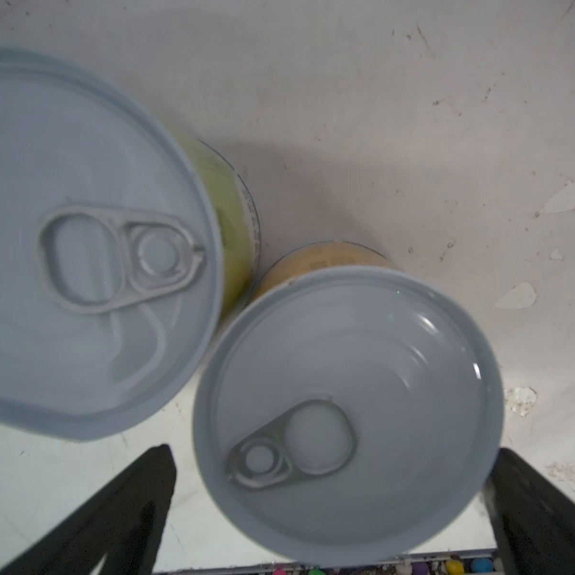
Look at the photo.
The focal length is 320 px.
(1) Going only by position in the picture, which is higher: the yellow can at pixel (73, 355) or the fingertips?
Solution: the yellow can at pixel (73, 355)
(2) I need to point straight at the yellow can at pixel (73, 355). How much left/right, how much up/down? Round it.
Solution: 0.06 metres to the left; 0.04 metres up
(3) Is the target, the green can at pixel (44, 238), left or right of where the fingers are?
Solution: left
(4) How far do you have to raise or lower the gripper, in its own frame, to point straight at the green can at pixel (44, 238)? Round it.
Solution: 0.07 metres up
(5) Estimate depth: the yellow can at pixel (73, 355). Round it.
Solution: 0.07 metres
